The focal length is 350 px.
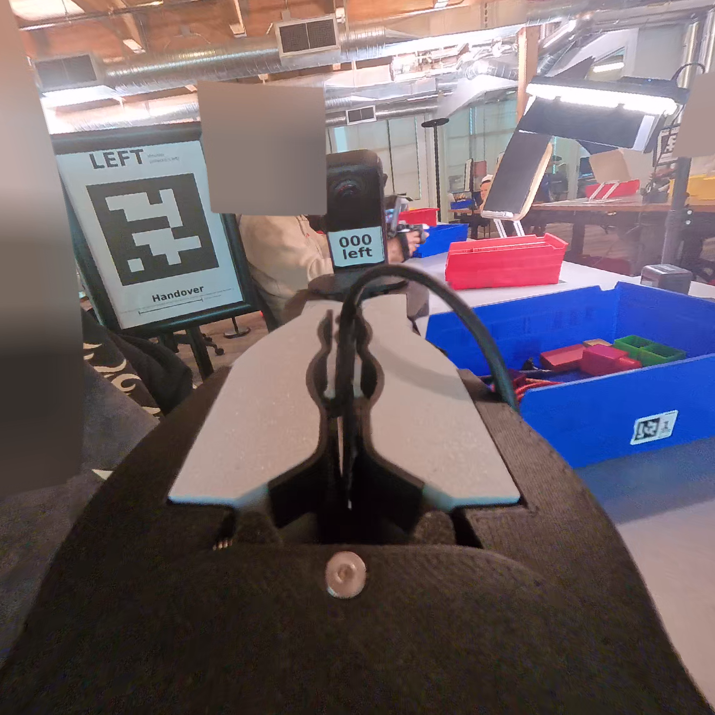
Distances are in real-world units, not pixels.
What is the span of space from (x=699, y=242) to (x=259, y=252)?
102.26 inches

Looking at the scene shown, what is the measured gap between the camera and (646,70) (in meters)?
4.38

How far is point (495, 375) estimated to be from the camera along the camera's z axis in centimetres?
10.3

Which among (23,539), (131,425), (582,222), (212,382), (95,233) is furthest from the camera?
(582,222)

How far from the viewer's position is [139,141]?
49.4cm

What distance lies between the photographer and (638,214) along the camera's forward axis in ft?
7.17

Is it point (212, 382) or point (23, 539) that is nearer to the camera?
point (212, 382)

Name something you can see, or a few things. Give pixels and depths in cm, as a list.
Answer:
- blue bin (633,422): 32.1 cm

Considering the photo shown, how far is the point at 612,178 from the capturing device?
2.50 metres

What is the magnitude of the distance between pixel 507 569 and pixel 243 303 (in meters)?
0.62

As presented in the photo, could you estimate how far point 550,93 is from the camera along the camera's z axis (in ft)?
2.44

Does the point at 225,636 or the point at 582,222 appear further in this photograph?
the point at 582,222

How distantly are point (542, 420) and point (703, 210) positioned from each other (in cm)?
215.7

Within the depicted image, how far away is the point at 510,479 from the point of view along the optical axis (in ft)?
0.23

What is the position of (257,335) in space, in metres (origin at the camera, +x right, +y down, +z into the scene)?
(-0.930, -0.216, 3.154)

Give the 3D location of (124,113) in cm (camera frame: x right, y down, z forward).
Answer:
(-319.3, -334.1, 440.7)

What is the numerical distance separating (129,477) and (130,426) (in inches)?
10.55

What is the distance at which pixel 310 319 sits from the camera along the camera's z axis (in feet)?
0.38
